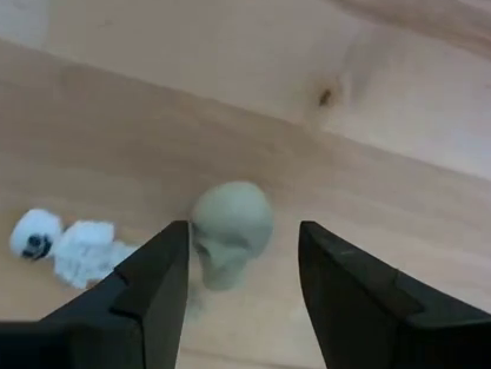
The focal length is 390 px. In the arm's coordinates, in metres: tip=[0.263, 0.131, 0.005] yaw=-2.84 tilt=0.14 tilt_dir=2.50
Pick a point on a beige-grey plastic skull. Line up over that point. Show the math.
Beige-grey plastic skull: at (232, 234)
Going straight down, the gripper lands at: (249, 231)
Gap right in the image ≈ -0.005 m
Gap up in the image ≈ 0.000 m
Image right, in the arm's axes = (cos(yaw), sin(yaw)) = (cos(-2.84), sin(-2.84)) = (-0.955, -0.297)
Image up, in the arm's axes = (-sin(yaw), cos(yaw)) = (0.297, -0.955)
Move = gap right × image right + gap up × image up = -0.005 × (-0.955, -0.297) + 0.000 × (0.297, -0.955) = (0.005, 0.001) m
Goal = tip + move = (0.263, 0.131) + (0.005, 0.001) = (0.268, 0.132) m
Length of the move = √(0.005² + 0.001²) = 0.005 m
Lined up before the move (within 0.02 m)? 0.005 < 0.02, so yes
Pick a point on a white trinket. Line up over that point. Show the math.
White trinket: at (71, 248)
Going straight down, the gripper lands at: (249, 231)
Gap right in the image ≈ -0.050 m
Gap up in the image ≈ 0.002 m
Image right, in the arm's axes = (cos(yaw), sin(yaw)) = (cos(-2.84), sin(-2.84)) = (-0.955, -0.297)
Image up, in the arm's axes = (-sin(yaw), cos(yaw)) = (0.297, -0.955)
Move = gap right × image right + gap up × image up = -0.050 × (-0.955, -0.297) + 0.002 × (0.297, -0.955) = (0.048, 0.013) m
Goal = tip + move = (0.263, 0.131) + (0.048, 0.013) = (0.311, 0.144) m
Length of the move = √(0.048² + 0.013²) = 0.050 m
Lined up before the move (within 0.02 m)? 0.050 ≥ 0.02, so no
